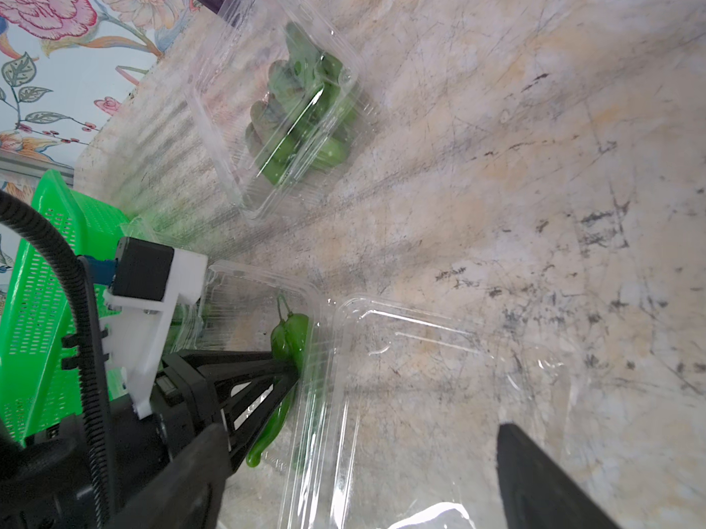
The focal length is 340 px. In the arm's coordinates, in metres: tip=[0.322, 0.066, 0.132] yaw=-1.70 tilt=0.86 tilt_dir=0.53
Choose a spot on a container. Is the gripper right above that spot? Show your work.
Container: at (279, 105)
Going straight down, the gripper lands at: (488, 387)
Offset right in the picture ≈ -0.143 m
Offset up in the picture ≈ 0.195 m
Picture right, in the arm's axes = (cos(yaw), sin(yaw)) = (cos(-1.70), sin(-1.70)) = (-0.129, -0.992)
Picture up, in the arm's axes = (-sin(yaw), cos(yaw)) = (0.992, -0.129)
Move = offset right · picture right + offset up · picture up = -0.143 · (-0.129, -0.992) + 0.195 · (0.992, -0.129) = (0.212, 0.117) m
Goal = tip + move = (0.322, 0.066) + (0.212, 0.117) = (0.534, 0.183) m
Distance to move = √(0.212² + 0.117²) = 0.242 m
Lined up (within 0.02 m)? 0.242 ≥ 0.02, so no
